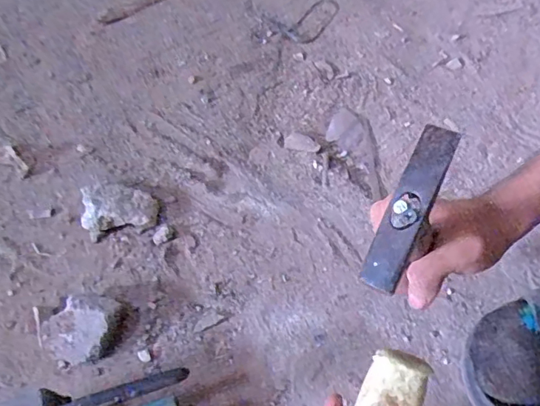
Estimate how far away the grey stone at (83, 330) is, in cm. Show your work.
Edge pixels: (37, 326), (125, 326)
Physical size: about 8.4 cm
Size in pixels = 125 - 37 = 88 px
Focal length: about 510 px
Depth = focal length * physical size / size in pixels = 510 * 8.4 / 88 = 48.7 cm
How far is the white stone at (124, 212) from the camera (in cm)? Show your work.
Edge pixels: (82, 213), (159, 213)
Physical size: about 8.4 cm
Size in pixels = 159 - 82 = 77 px
Depth = focal length * physical size / size in pixels = 510 * 8.4 / 77 = 55.6 cm
